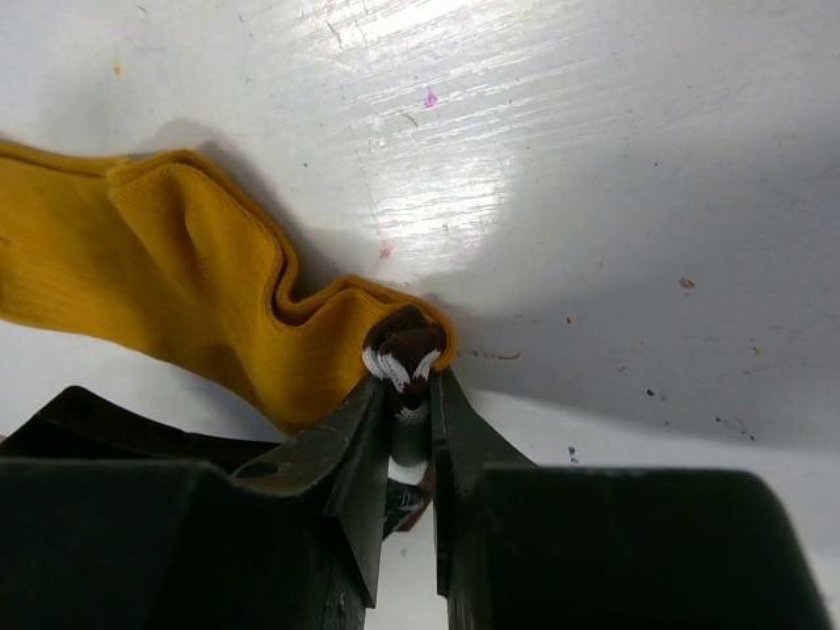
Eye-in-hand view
Q1. how far from the fabric at <150, 256> are the gripper tips right now
No need to be exact. Spell it out.
A1. four inches

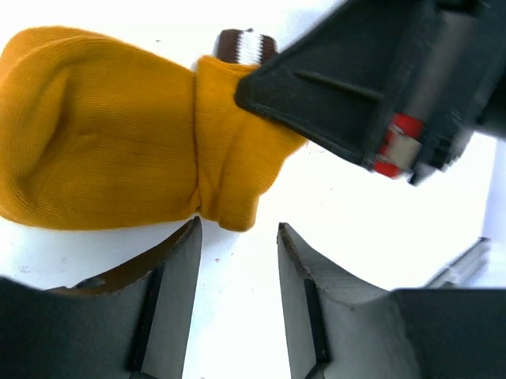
Q2. how far from the fabric at <118, 137> are the gripper tips right now
No need to be exact. Spell it out.
A2. three inches

